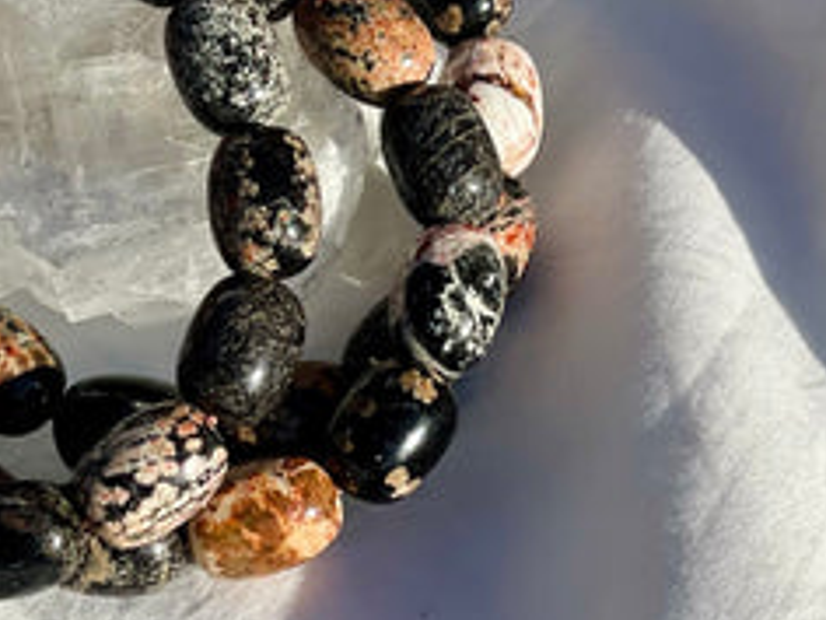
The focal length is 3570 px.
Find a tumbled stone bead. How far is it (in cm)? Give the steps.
Location: (152, 474)
Edge pixels: (85, 523), (215, 422)
Size in pixels = √((215 - 85)² + (523 - 422)²) = 165 px
Actual size ≈ 1.6 cm
Distance = focal length × actual size / size in pixels = 3570 × 1.6 / 165 = 34.6 cm
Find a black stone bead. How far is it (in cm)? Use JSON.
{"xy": [1, 541], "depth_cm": 34.4}
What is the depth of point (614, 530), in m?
0.353
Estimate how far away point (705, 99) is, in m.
0.372
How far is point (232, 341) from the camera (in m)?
0.351
